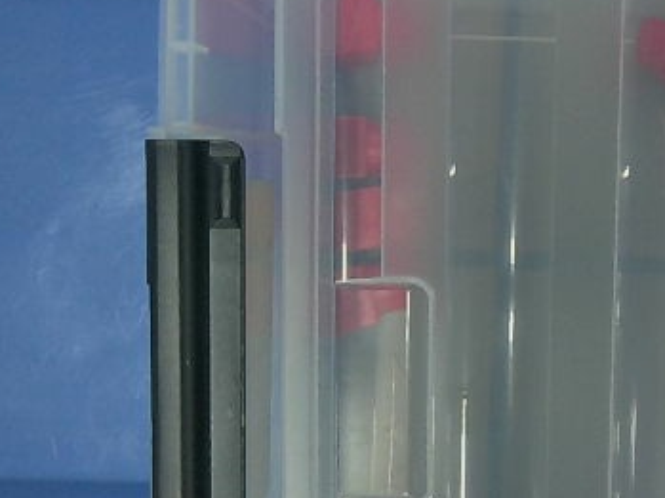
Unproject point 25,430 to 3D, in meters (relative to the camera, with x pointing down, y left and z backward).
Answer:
(0.101, 0.169, -0.513)

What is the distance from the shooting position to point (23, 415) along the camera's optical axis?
1.680 ft

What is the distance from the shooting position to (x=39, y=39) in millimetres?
493

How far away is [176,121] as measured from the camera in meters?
0.319

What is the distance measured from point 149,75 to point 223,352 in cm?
21.7

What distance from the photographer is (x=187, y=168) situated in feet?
1.030

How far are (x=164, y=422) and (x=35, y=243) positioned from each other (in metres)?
0.218

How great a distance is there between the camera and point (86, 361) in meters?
0.505

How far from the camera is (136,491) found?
504 millimetres

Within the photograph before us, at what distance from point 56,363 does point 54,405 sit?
0.024 m

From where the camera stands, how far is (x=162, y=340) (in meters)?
0.319

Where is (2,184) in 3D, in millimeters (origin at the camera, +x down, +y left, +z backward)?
(-35, 177, -502)

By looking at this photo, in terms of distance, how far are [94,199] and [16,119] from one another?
59 mm

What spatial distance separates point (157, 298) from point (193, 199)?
0.122 feet

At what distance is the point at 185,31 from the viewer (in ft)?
1.036

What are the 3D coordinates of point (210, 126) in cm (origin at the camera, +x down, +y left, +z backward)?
(-4.4, 4.4, -32.8)

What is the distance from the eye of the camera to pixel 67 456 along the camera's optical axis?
512 millimetres

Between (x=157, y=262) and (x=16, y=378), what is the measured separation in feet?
0.767
